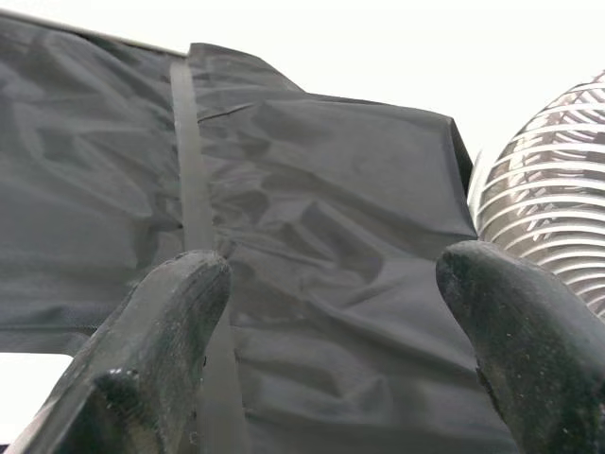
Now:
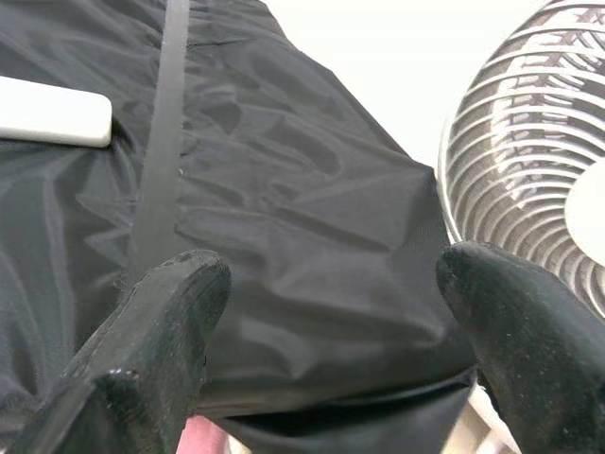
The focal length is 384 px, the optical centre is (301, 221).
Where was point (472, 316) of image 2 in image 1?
on the gripper
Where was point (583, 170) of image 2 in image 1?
out of view
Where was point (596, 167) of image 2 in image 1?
out of view
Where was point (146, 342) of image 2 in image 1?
on the gripper
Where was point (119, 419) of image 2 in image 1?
on the gripper
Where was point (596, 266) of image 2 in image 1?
out of view
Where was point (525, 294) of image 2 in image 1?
on the gripper
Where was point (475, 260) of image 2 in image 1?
on the gripper
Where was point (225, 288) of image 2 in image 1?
on the gripper
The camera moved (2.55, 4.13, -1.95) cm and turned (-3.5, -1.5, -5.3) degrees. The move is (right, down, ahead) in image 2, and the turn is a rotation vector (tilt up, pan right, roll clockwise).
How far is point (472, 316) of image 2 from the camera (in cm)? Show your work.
Match in image 1: it moves with the camera, so can't triangulate
Estimated depth ≈ 8.8 cm
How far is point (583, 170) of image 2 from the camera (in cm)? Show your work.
Match in image 1: out of view, so can't triangulate
Estimated depth ≈ 20.5 cm
